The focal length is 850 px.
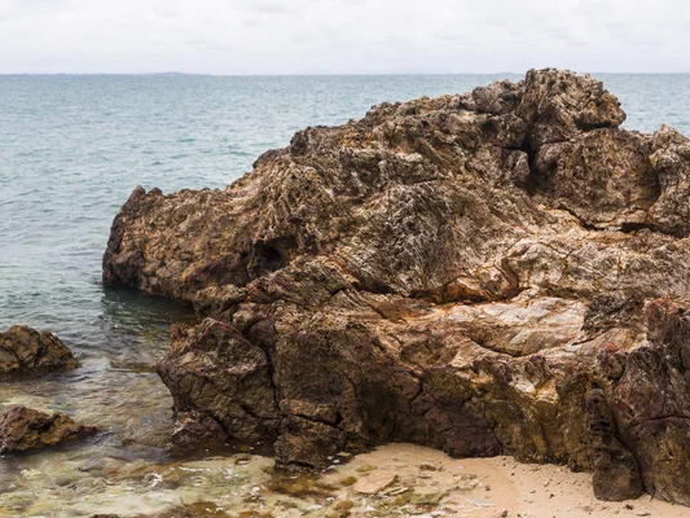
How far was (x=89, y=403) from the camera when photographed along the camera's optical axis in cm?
1776

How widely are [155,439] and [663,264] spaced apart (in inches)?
389

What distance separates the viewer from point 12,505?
13185 millimetres

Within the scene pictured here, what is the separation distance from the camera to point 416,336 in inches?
586

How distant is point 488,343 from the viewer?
47.9 ft

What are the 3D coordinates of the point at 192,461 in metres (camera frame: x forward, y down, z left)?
(14.68, 3.50, 2.64)

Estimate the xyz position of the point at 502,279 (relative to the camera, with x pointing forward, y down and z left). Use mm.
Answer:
(16228, 385, -3029)

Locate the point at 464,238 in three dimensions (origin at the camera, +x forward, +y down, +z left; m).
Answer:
(17.02, -0.40, -2.39)

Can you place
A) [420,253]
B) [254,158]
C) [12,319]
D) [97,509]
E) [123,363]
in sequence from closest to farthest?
[97,509]
[420,253]
[123,363]
[12,319]
[254,158]

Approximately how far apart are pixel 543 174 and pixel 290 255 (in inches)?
259

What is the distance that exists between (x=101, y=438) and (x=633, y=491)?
9.53 meters

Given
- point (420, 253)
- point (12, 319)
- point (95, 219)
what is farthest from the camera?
point (95, 219)

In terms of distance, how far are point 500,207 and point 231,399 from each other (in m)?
6.96

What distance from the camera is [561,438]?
13020 mm

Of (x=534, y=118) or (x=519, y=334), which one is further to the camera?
(x=534, y=118)

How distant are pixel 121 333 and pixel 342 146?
7880 millimetres

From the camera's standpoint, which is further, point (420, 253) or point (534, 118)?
point (534, 118)

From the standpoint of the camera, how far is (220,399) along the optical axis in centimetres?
1584

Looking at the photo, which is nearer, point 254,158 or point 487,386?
point 487,386

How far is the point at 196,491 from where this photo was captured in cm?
1346

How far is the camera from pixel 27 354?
63.9 feet

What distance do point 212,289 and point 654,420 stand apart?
922 cm

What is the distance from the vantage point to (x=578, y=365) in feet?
42.1
